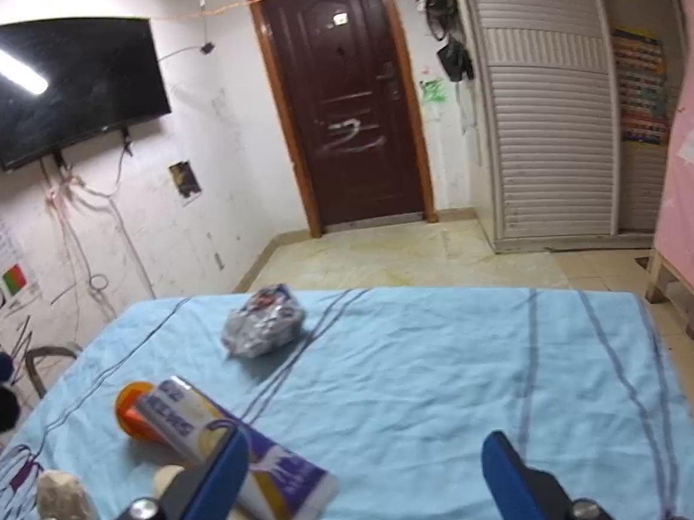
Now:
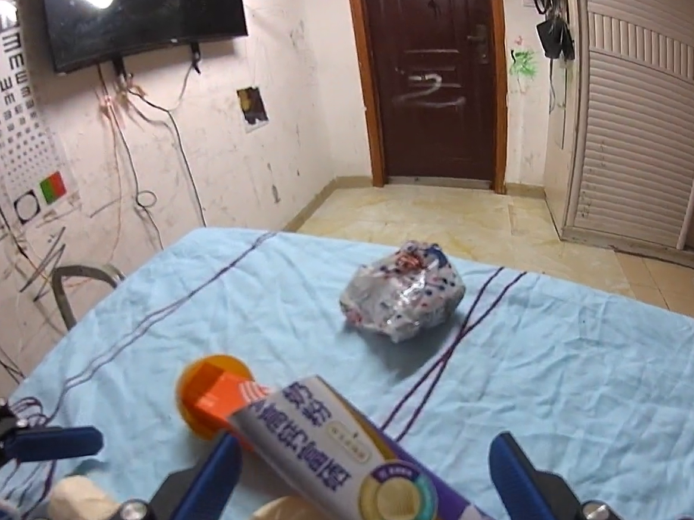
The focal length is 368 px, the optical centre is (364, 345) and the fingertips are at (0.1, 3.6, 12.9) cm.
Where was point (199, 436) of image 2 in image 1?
[135, 440]
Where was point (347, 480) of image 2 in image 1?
[192, 430]
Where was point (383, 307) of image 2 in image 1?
[243, 336]
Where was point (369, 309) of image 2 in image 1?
[239, 340]
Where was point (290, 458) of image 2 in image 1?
[164, 423]
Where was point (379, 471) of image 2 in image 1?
[211, 425]
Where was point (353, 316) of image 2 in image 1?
[232, 347]
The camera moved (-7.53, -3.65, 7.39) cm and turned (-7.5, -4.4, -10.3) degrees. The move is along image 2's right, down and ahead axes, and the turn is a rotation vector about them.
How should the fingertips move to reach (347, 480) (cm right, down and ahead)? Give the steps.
In image 1: (192, 430)
Lens distortion: large, but it mostly cancels out here
Without the rotation = (192, 430) rotated by (7.5, 4.4, 10.3) degrees = (220, 351)
Disparity in y = 351 − 480 = -129 px
Pixels from centre = 351 − 345 = 6 px
Depth = (focal length × move down − pixels from centre × move ahead) / disparity = (368 × (-3.65) − 6 × 7.39) / (-129) = (-1343.2 − 44.34) / (-129) = -1387.54 / (-129) = 10.8 cm
Right of the camera ≈ -0.5 cm
Down from the camera ≈ 4.1 cm
Offset = (right, down, depth) − fingertips = (-0.5, 4.1, 10.8) − (0.1, 3.6, 12.9) = (-0.6, 0.5, -2.1) cm
If I closed now, would that point be between the fingertips? yes
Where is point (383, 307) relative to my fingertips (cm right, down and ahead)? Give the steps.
In image 1: (243, 336)
Lens distortion: small
Without the rotation = (243, 336) rotated by (7.5, 4.4, 10.3) degrees = (280, 269)
Disparity in x = 280 − 383 = -103 px
Pixels from centre = 280 − 364 = -84 px
Depth = (focal length × move right − pixels from centre × move ahead) / disparity = (368 × (-7.53) − (-84) × 7.39) / (-103) = (-2771.04 − (-620.76)) / (-103) = -2150.28 / (-103) = 20.9 cm
Right of the camera = (x − centre x) × depth / focal length = (383 − 364) × 20.9 / 368 = 1.1 cm
Down from the camera = (y − centre y) × depth / focal length = (307 − 345) × 20.9 / 368 = -2.2 cm
Offset = (right, down, depth) − fingertips = (1.1, -2.2, 20.9) − (0.1, 3.6, 12.9) = (1.0, -5.8, 8.0) cm
If I closed now, would that point be between the fingertips? no
